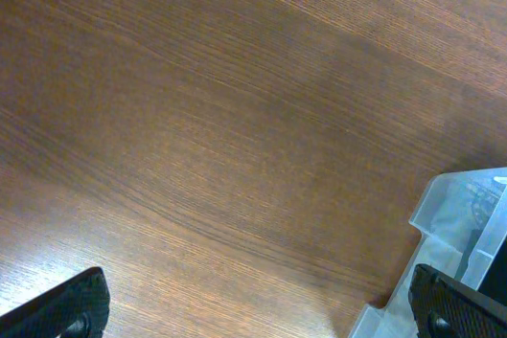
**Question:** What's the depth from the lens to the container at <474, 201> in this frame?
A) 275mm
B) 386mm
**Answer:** A) 275mm

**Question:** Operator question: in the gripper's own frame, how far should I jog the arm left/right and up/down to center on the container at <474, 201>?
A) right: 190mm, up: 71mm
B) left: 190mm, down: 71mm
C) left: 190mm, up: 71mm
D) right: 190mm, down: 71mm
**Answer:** D) right: 190mm, down: 71mm

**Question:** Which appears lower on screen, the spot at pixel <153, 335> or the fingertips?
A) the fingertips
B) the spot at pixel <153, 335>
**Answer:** B) the spot at pixel <153, 335>

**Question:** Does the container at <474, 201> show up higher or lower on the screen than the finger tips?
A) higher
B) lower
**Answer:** A) higher

